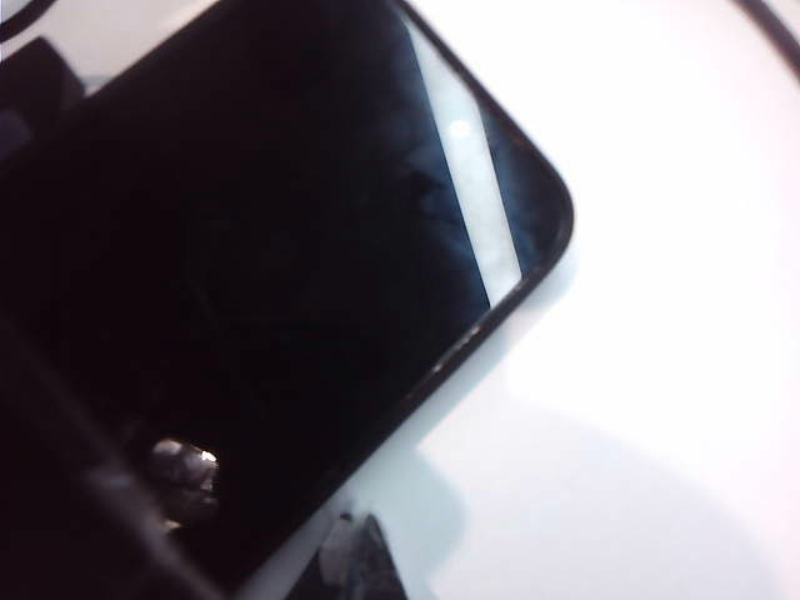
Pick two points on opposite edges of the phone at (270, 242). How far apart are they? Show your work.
True size: about 11.0 cm
Opposite edges: (85, 404), (466, 71)
Size in pixels = sqrt((466 - 85)^2 + (404 - 71)^2) = 506 px
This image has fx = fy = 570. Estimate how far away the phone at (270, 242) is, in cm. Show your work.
Depth = focal length * true size / size in pixels = 570 * 11.0 / 506 = 12.4 cm
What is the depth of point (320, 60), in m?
0.136
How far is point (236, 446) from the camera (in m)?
0.113
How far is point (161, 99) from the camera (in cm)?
13.6
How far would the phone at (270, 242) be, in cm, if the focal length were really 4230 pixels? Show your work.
Depth = focal length * true size / size in pixels = 4230 * 11.0 / 506 = 92.0 cm
